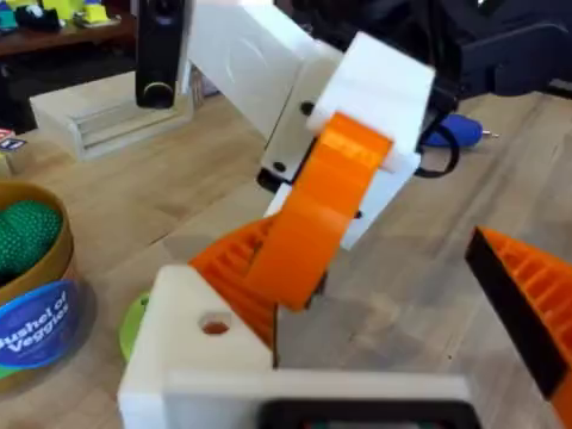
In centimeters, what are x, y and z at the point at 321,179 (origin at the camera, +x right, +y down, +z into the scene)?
(1.0, -1.0, 11.9)

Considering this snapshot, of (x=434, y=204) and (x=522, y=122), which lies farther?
(x=522, y=122)

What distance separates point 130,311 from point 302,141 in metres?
0.21

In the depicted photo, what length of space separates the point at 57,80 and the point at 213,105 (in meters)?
2.40

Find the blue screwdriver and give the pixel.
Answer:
[453, 131]

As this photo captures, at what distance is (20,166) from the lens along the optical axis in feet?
1.72

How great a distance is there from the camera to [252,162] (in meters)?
0.57

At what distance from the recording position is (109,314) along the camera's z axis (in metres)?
0.36

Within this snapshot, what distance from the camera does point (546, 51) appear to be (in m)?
0.26

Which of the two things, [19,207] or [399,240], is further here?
[399,240]

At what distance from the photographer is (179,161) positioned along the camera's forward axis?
1.845ft

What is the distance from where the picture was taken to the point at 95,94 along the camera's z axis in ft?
1.98

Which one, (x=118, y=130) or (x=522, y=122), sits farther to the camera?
(x=522, y=122)

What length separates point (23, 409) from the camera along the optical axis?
0.941 feet

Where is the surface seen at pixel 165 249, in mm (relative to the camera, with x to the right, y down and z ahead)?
(-120, 35, 424)

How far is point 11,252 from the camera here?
0.897ft

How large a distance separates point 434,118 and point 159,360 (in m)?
0.16

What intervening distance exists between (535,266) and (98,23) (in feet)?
5.55
